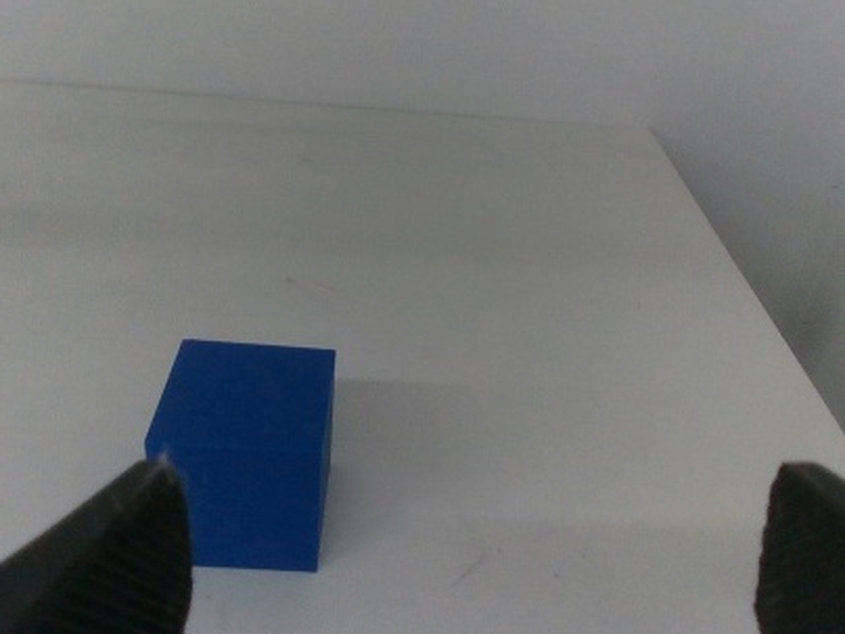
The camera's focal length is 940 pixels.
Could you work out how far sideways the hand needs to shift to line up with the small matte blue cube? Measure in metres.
0.059 meters left.
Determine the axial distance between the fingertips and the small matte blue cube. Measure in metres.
Approx. 0.133 meters.
